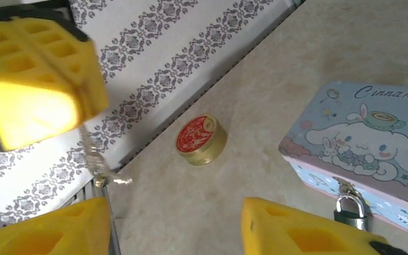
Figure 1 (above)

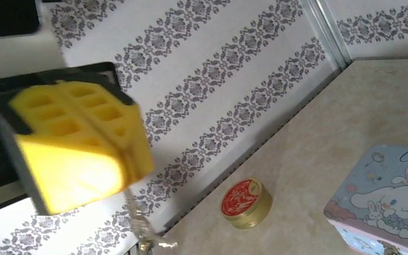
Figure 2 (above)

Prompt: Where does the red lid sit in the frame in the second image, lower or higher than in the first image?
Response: lower

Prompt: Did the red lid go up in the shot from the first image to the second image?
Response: no

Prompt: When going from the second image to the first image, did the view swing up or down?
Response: down

